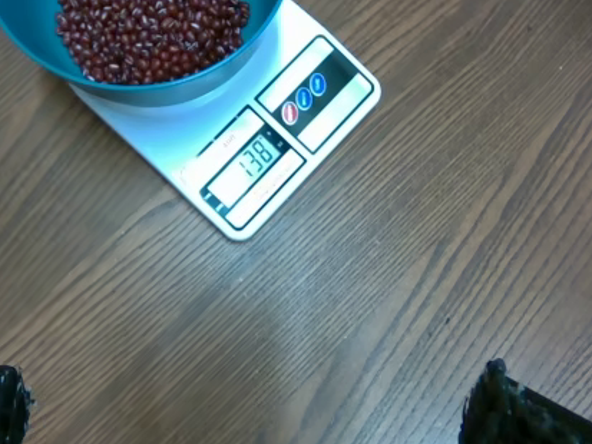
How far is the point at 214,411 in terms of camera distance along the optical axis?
0.985 feet

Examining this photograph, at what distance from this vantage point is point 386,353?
0.320 metres

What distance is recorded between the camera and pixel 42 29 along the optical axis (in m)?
0.268

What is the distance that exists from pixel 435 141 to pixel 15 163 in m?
0.302

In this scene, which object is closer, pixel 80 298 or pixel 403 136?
pixel 80 298

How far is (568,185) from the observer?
1.162 feet

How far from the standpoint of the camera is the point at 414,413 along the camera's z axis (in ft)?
1.034

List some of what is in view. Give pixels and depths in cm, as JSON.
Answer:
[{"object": "white scale", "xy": [331, 86], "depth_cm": 32.8}]

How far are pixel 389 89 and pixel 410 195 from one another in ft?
0.265

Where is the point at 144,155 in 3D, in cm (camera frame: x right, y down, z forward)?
(-10.1, -4.4, 30.3)

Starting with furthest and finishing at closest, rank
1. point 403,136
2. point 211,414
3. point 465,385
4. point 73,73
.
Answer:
point 403,136 > point 465,385 > point 211,414 > point 73,73

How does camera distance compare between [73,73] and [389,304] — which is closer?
[73,73]

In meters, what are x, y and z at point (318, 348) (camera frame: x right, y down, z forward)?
(0.015, 0.086, 0.315)

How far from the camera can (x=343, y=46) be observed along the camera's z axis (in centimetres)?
33.2

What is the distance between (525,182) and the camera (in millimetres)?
351

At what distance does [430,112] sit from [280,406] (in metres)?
0.234

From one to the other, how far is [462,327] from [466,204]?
0.284 ft

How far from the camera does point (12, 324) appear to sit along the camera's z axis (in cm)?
29.4
